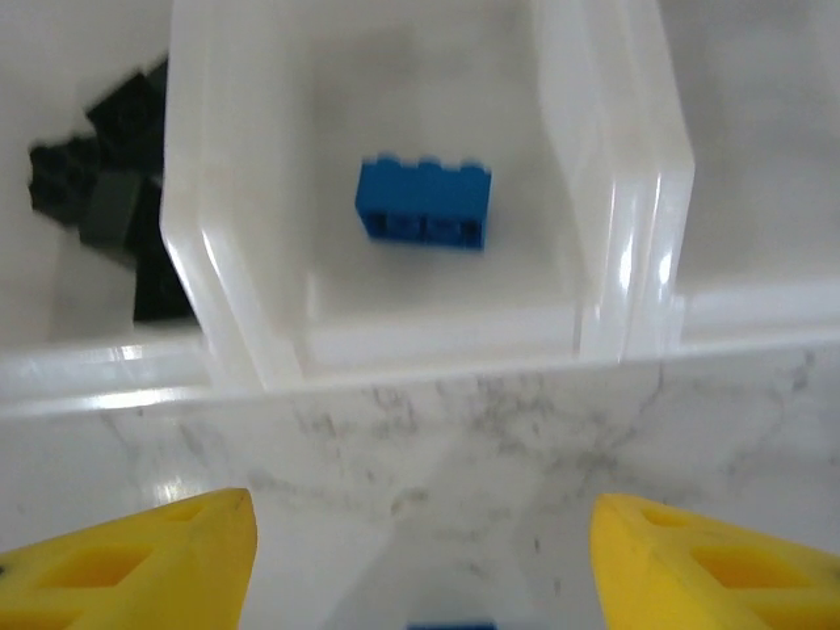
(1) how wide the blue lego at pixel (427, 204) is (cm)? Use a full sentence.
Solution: The real-world width of the blue lego at pixel (427, 204) is close to 4.6cm.
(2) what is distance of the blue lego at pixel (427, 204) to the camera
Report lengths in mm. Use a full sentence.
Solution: In camera coordinates, the blue lego at pixel (427, 204) has a depth of 182mm.
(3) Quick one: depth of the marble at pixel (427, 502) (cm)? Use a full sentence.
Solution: In this image, the depth of the marble at pixel (427, 502) is roughly 19.1cm.
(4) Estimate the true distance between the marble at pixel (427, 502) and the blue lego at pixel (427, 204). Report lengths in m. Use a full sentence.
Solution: The estimated distance from the blue lego at pixel (427, 204) to the marble at pixel (427, 502) is 0.109m.
